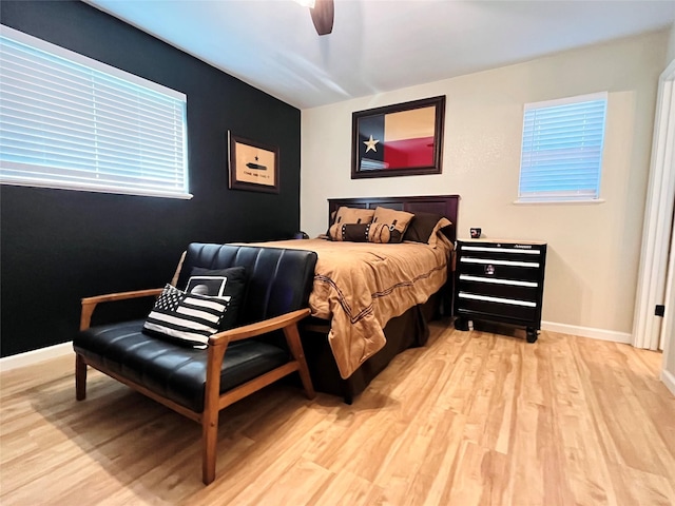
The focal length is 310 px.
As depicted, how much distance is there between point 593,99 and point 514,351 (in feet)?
7.53

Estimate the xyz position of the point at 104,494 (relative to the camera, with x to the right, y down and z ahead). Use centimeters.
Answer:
(-84, 88, 113)

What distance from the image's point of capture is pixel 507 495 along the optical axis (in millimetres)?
1136

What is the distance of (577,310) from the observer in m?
2.87

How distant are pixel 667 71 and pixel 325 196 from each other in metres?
3.32

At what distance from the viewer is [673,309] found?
1.92 m

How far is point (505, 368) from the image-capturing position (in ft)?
7.13

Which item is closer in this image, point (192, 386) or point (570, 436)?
point (192, 386)

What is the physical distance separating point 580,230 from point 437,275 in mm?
1343

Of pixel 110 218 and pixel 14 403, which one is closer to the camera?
pixel 14 403

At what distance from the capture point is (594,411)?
167 centimetres

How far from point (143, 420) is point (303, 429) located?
817 mm

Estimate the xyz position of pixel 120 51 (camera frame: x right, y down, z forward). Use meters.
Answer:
(-1.71, -1.59, 2.45)

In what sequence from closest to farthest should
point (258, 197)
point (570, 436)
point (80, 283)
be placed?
point (570, 436), point (80, 283), point (258, 197)

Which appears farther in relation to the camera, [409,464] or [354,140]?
[354,140]

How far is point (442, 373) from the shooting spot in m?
2.09

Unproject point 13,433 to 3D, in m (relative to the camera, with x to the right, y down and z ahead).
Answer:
(-1.51, 0.84, 1.45)

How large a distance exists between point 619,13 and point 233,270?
10.6ft

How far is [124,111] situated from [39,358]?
196cm

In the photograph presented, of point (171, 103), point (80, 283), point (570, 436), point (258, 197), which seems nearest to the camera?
point (570, 436)

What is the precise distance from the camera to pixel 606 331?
2.76m

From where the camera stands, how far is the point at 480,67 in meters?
3.10

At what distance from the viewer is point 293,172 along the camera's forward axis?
4312 millimetres
